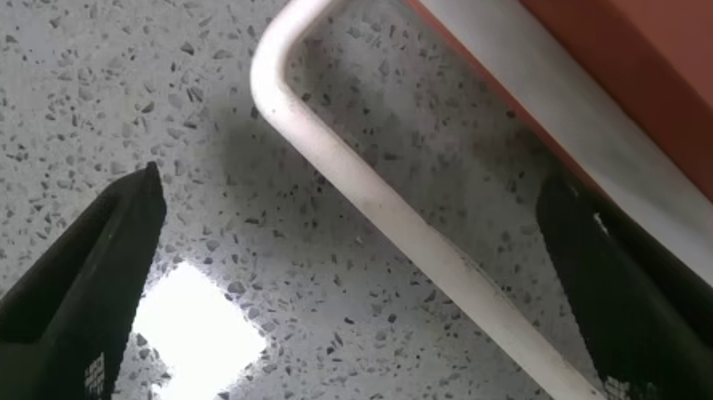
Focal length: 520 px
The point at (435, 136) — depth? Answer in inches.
The depth is 6.6 in.
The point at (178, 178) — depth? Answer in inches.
The depth is 6.4 in.
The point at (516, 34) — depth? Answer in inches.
The depth is 4.5 in.
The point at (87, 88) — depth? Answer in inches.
The depth is 6.1 in.
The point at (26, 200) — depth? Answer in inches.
The depth is 6.2 in.
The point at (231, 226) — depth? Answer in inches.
The depth is 6.5 in.
